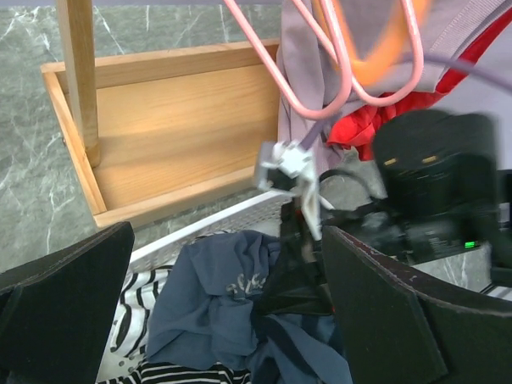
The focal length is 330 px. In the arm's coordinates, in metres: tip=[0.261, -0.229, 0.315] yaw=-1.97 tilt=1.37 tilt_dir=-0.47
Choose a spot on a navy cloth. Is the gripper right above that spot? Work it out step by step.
Navy cloth: pixel (203, 325)
Where the gripper would land: (158, 302)
Error right in the image ≈ 0.042 m
Error up in the image ≈ -0.022 m
Image right, in the arm's axes = (cos(yaw), sin(yaw)) = (cos(-1.97), sin(-1.97)) = (-0.389, -0.921)
Image up, in the arm's axes = (-sin(yaw), cos(yaw)) = (0.921, -0.389)
Move = error right × image right + error up × image up = 0.042 × (-0.389, -0.921) + (-0.022) × (0.921, -0.389) = (-0.037, -0.030) m
New position = tip + move = (0.261, -0.229) + (-0.037, -0.030) = (0.224, -0.259) m
Distance to move = √((-0.037)² + (-0.030)²) = 0.048 m
Lined up (within 0.02 m)? 0.048 ≥ 0.02, so no
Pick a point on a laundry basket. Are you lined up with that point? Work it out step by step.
Laundry basket: pixel (256, 214)
Where the gripper would land: (158, 302)
Error right in the image ≈ 0.115 m
Error up in the image ≈ 0.123 m
Image right, in the arm's axes = (cos(yaw), sin(yaw)) = (cos(-1.97), sin(-1.97)) = (-0.389, -0.921)
Image up, in the arm's axes = (-sin(yaw), cos(yaw)) = (0.921, -0.389)
Move = error right × image right + error up × image up = 0.115 × (-0.389, -0.921) + 0.123 × (0.921, -0.389) = (0.069, -0.154) m
New position = tip + move = (0.261, -0.229) + (0.069, -0.154) = (0.330, -0.383) m
Distance to move = √(0.069² + (-0.154)²) = 0.169 m
Lined up (within 0.02 m)? 0.169 ≥ 0.02, so no
